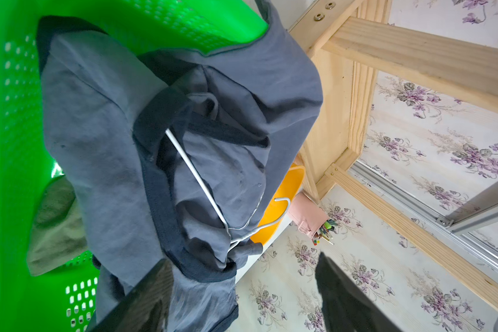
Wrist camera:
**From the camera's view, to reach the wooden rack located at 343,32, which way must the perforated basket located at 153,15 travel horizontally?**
Right

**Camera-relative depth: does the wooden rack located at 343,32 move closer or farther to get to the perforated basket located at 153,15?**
Closer

